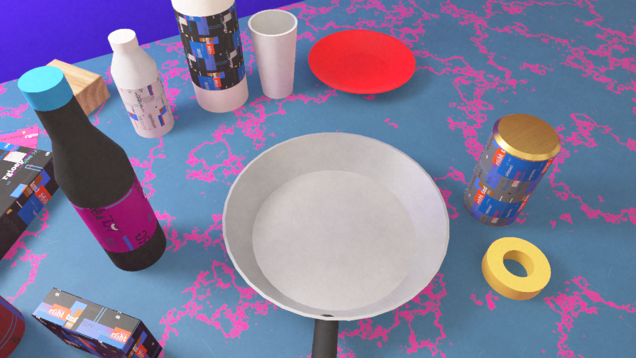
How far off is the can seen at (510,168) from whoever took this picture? 0.438 meters
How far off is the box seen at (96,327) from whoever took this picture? 0.362 meters
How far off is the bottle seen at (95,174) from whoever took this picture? 0.363 meters
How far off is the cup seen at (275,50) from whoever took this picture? 0.582 meters
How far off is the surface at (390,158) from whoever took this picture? 0.535 meters
